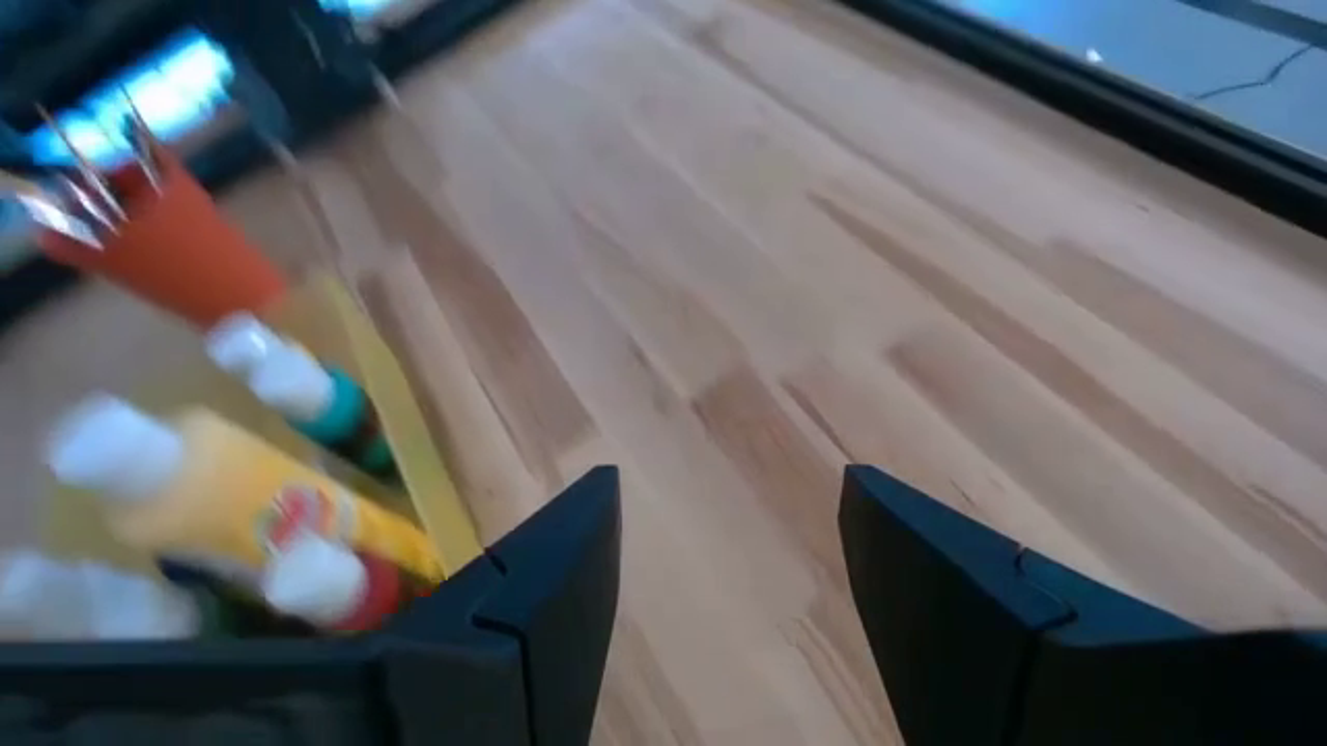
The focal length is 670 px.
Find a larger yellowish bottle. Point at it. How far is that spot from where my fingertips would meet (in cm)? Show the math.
Where the fingertips would meet: pixel (742, 486), depth: about 10.9 cm
Larger yellowish bottle: pixel (210, 498), depth: about 22.8 cm
Forward = object depth - fingertip depth = 22.8 - 10.9 = 11.9 cm
Right of the fingertips: about -17.1 cm
Down from the fingertips: about 2.5 cm
Distance = sqrt(forward^2 + right^2 + down^2) = sqrt(11.9^2 + (-17.1)^2 + 2.5^2) = 21.0 cm
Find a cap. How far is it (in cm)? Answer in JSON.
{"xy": [113, 446], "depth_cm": 20.6}
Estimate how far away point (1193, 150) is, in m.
0.333
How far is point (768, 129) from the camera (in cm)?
44.5
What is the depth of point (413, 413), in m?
0.380
